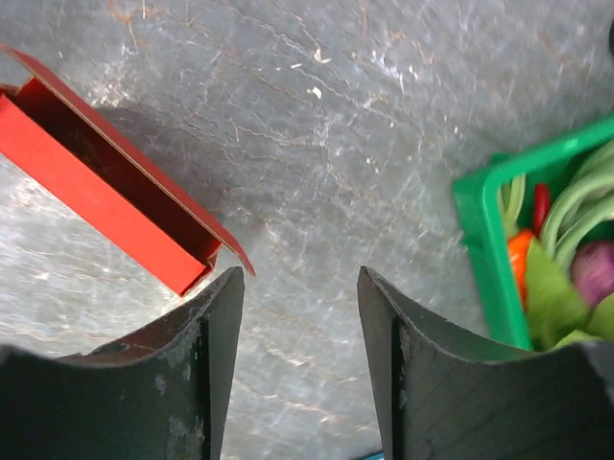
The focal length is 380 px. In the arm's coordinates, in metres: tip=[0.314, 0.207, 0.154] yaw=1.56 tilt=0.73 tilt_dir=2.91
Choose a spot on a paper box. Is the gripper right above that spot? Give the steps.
Paper box: pixel (78, 134)
Spot straight below the gripper: (265, 222)
Error right in the picture ≈ -0.118 m
Error up in the picture ≈ 0.064 m
Picture right, in the arm's axes = (cos(yaw), sin(yaw)) = (cos(1.56), sin(1.56)) = (0.011, 1.000)
Picture up, in the arm's axes = (-sin(yaw), cos(yaw)) = (-1.000, 0.011)
Move = error right * picture right + error up * picture up = -0.118 * (0.011, 1.000) + 0.064 * (-1.000, 0.011) = (-0.065, -0.117) m
Goal = tip + move = (0.314, 0.207) + (-0.065, -0.117) = (0.249, 0.090) m
Length of the move = sqrt((-0.065)^2 + (-0.117)^2) = 0.134 m
Lined up (within 0.02 m)? 0.134 >= 0.02, so no
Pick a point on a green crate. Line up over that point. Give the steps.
Green crate: pixel (502, 310)
Spot straight below the gripper: (265, 222)
Error right in the picture ≈ 0.171 m
Error up in the picture ≈ -0.066 m
Picture right, in the arm's axes = (cos(yaw), sin(yaw)) = (cos(1.56), sin(1.56)) = (0.011, 1.000)
Picture up, in the arm's axes = (-sin(yaw), cos(yaw)) = (-1.000, 0.011)
Move = error right * picture right + error up * picture up = 0.171 * (0.011, 1.000) + (-0.066) * (-1.000, 0.011) = (0.068, 0.170) m
Goal = tip + move = (0.314, 0.207) + (0.068, 0.170) = (0.382, 0.377) m
Length of the move = sqrt(0.068^2 + 0.170^2) = 0.183 m
Lined up before moving (within 0.02 m)? 0.183 >= 0.02, so no
